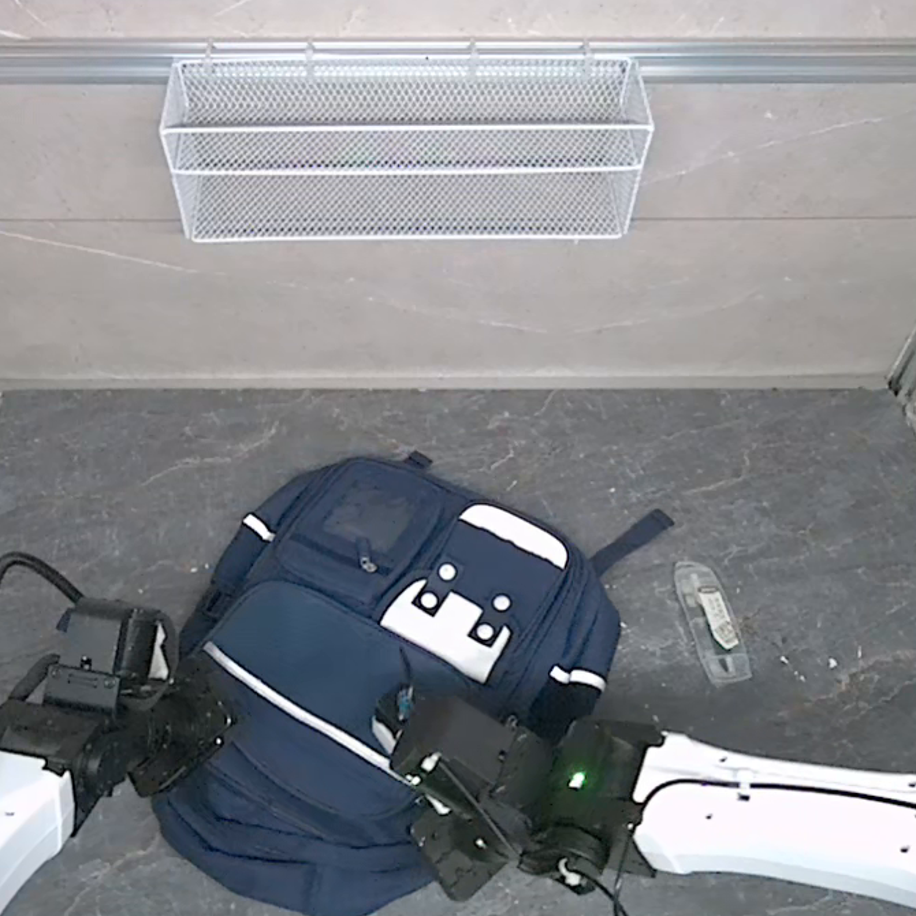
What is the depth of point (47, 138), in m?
1.01
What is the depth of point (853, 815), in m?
0.48
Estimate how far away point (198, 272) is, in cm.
114.8
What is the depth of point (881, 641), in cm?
100.8
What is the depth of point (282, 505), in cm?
106.5
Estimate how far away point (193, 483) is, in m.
1.14
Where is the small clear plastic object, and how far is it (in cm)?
(707, 609), 101.1 cm
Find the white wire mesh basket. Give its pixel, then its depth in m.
(278, 160), 1.023 m
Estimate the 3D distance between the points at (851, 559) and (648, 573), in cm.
22.3
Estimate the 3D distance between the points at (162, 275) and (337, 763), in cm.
60.7
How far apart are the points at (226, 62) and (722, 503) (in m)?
0.70
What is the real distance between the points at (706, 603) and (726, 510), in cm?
14.5
